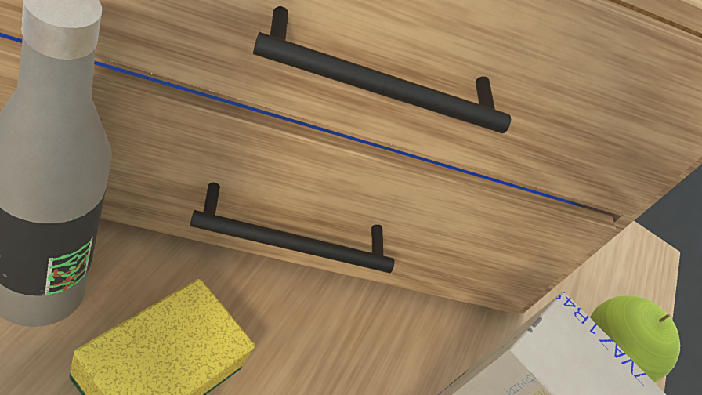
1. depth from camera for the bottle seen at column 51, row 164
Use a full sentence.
The z-distance from the camera to the bottle seen at column 51, row 164 is 0.315 meters.
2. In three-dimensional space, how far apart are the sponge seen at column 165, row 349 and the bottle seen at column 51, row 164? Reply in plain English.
Straight-line distance, the sponge seen at column 165, row 349 to the bottle seen at column 51, row 164: 0.144 meters.
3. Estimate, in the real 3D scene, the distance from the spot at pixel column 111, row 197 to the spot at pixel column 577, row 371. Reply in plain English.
Straight-line distance, the spot at pixel column 111, row 197 to the spot at pixel column 577, row 371: 0.313 meters.
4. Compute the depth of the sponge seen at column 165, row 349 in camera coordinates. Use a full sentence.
The depth of the sponge seen at column 165, row 349 is 0.407 meters.
